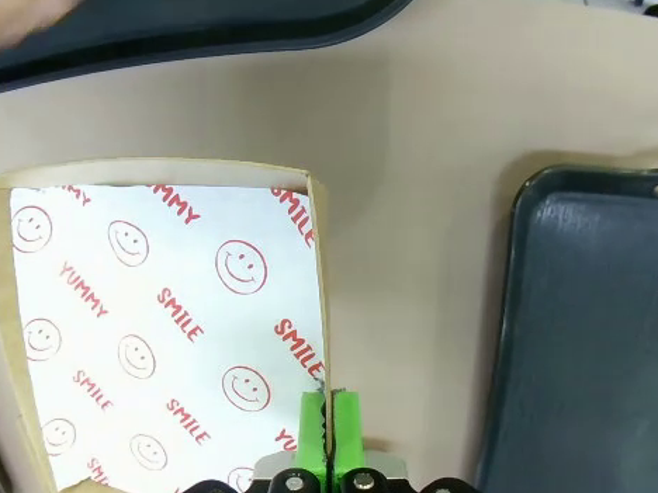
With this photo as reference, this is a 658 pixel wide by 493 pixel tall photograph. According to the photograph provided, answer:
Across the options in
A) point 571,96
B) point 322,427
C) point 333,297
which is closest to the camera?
point 322,427

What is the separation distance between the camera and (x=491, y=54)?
0.872 ft

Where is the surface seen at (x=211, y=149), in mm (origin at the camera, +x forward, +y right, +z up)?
(310, -73, 61)

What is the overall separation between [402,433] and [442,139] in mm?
210

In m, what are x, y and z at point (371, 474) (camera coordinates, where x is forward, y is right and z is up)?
(0.101, 0.009, -0.048)

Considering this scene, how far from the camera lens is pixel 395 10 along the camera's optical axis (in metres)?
0.263

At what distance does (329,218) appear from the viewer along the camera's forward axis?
1.020 ft

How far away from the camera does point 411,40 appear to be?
27.1 cm

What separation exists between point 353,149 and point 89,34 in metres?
0.193

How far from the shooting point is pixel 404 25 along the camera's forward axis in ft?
0.882

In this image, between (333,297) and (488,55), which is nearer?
(488,55)

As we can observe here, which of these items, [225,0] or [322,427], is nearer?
[322,427]

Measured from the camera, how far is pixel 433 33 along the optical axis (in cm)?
26.7

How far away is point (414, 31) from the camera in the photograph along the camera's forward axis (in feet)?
0.882

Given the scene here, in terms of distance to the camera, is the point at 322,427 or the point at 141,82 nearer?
the point at 322,427

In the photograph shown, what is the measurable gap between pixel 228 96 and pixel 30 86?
15.6cm

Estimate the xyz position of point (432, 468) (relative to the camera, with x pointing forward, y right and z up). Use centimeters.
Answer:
(36.0, 8.0, -16.9)

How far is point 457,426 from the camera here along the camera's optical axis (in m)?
0.344

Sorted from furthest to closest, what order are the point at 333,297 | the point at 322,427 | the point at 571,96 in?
the point at 333,297, the point at 571,96, the point at 322,427

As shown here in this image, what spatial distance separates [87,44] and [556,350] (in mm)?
380

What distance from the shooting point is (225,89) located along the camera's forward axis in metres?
0.296

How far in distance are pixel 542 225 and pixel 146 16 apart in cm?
28.1

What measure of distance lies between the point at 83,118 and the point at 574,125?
31.4cm
